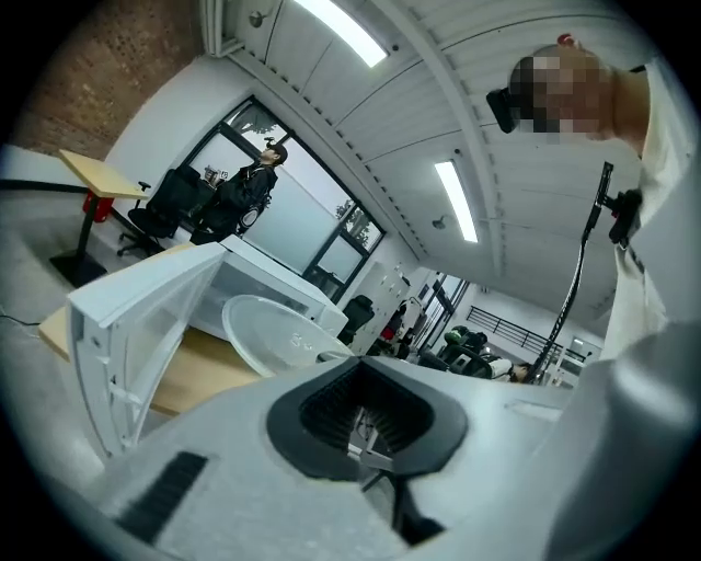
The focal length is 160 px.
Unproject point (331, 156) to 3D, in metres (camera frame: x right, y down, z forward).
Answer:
(-0.366, -1.913, 2.263)

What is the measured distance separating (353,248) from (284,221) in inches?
53.76

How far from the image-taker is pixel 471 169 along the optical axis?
1378 millimetres

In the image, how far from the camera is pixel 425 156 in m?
1.635

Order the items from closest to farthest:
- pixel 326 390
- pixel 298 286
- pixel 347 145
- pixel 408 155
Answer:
pixel 326 390 → pixel 298 286 → pixel 408 155 → pixel 347 145

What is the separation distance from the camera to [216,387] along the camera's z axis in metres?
0.251

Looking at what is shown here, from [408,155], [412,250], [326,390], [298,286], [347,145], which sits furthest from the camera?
[412,250]

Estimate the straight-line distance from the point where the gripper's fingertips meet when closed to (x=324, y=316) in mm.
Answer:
423

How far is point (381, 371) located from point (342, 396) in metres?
0.027

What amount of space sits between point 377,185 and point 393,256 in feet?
4.735

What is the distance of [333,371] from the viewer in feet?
0.282

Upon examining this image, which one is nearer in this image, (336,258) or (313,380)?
(313,380)

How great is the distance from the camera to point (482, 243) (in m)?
2.214

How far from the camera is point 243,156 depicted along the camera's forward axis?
1.821m

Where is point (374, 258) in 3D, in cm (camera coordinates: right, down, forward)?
(39.1, -38.5, 328.9)

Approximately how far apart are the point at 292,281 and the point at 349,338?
1843 millimetres

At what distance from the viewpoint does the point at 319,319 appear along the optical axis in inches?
20.63

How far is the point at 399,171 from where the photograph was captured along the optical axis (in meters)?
2.140

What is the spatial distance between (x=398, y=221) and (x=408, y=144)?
1606 millimetres

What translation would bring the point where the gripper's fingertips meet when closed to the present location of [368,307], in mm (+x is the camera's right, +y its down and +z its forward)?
(201, 397, 2325)

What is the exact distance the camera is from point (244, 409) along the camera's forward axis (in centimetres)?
4.7

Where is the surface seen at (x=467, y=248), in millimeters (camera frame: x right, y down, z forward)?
(2011, -519, 2612)

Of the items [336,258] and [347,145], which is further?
[336,258]

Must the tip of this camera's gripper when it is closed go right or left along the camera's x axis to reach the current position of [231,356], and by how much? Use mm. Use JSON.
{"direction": "left", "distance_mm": 338}

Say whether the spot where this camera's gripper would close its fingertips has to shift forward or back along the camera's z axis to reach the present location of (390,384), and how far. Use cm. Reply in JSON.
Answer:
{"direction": "back", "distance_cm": 3.4}

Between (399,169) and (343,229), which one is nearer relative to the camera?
(399,169)

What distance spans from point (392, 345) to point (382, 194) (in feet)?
10.944
